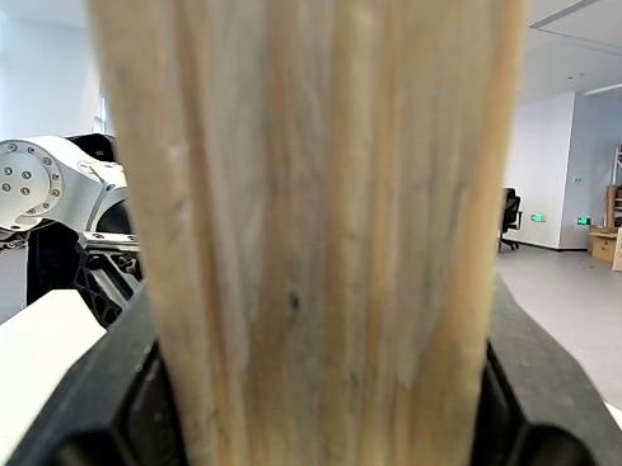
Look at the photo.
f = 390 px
If I'm looking through this camera, how far away is the spot at x=448, y=418? 6.1 centimeters
Now find how far the spot at x=461, y=424 is from the spot at x=519, y=339. 1.6 centimeters
Compute the depth of the spot at x=396, y=389 in camera coordinates. 6.1 centimeters
I'm wondering how far the spot at x=97, y=348 is from the spot at x=440, y=146. 6.2 centimeters
Depth estimate for the spot at x=97, y=348, please. 6.4 centimeters
